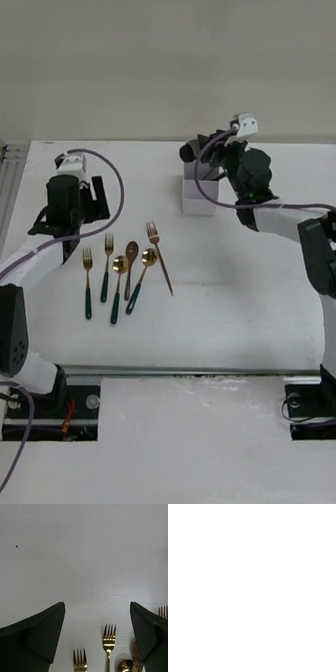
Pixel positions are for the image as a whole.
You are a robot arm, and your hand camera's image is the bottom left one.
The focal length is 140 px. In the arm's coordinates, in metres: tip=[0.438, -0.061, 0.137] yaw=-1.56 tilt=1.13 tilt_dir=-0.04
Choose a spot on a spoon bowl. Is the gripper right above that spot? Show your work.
Spoon bowl: at (125, 666)
Where the gripper would land: (92, 613)
Error right in the picture ~ 0.061 m
Error up in the picture ~ -0.097 m
Picture right, in the arm's axes = (cos(yaw), sin(yaw)) = (cos(-1.56), sin(-1.56)) = (0.011, -1.000)
Picture up, in the arm's axes = (-sin(yaw), cos(yaw)) = (1.000, 0.011)
Move = error right * picture right + error up * picture up = 0.061 * (0.011, -1.000) + (-0.097) * (1.000, 0.011) = (-0.096, -0.062) m
Goal = tip + move = (0.438, -0.061) + (-0.096, -0.062) = (0.342, -0.123) m
Distance to move = sqrt((-0.096)**2 + (-0.062)**2) = 0.114 m
Lined up (within 0.02 m)? 0.114 >= 0.02, so no
